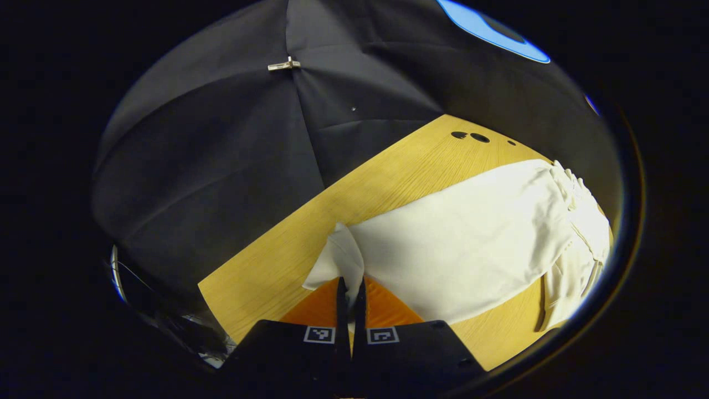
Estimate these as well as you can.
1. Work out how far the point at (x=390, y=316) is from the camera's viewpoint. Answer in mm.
81 mm
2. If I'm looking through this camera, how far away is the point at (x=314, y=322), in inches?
3 in
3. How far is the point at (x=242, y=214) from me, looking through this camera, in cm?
50 cm
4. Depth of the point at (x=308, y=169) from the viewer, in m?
0.57 m
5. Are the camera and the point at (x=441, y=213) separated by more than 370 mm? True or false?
false
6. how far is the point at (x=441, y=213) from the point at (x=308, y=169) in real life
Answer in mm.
478 mm
